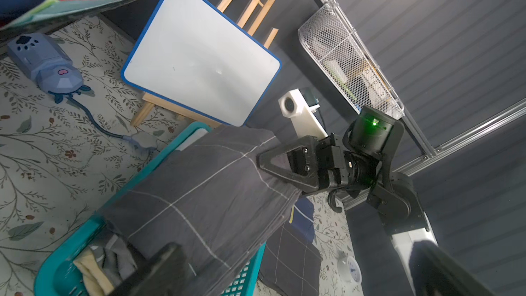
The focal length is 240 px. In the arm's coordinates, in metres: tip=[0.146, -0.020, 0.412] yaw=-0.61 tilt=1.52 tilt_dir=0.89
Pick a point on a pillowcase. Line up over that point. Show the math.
Pillowcase: pixel (206, 199)
Going straight down, the gripper lands: below the image
Error right in the image ≈ 0.013 m
Error up in the image ≈ 0.108 m
Image right, in the arm's axes = (cos(yaw), sin(yaw)) = (cos(-0.61), sin(-0.61)) = (0.820, -0.573)
Image up, in the arm's axes = (-sin(yaw), cos(yaw)) = (0.573, 0.820)
Move = error right × image right + error up × image up = 0.013 × (0.820, -0.573) + 0.108 × (0.573, 0.820) = (0.073, 0.081) m
New position = tip + move = (0.146, -0.020) + (0.073, 0.081) = (0.219, 0.061) m
Distance to move = √(0.073² + 0.081²) = 0.109 m
Lined up to begin with (within 0.02 m)? 0.109 ≥ 0.02, so no
